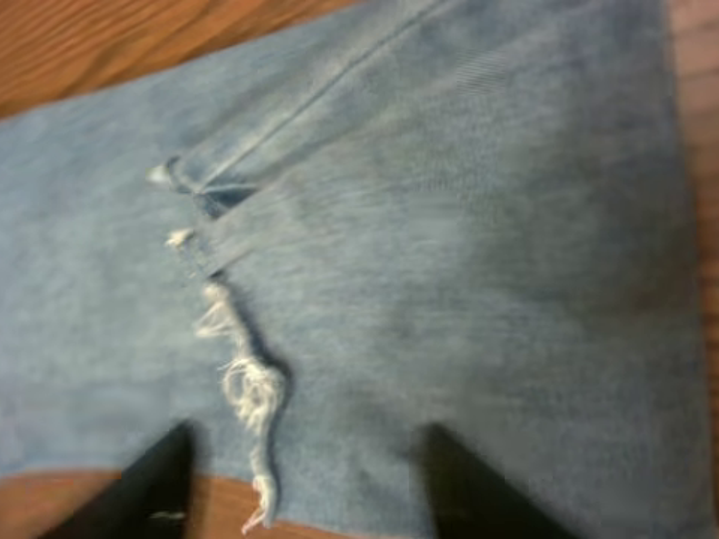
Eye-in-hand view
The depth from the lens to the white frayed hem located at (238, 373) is 22.1 centimeters.
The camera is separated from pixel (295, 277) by 19.8 centimeters.
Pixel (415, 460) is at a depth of 19.2 centimeters.
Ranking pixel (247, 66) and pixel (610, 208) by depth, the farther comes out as pixel (247, 66).
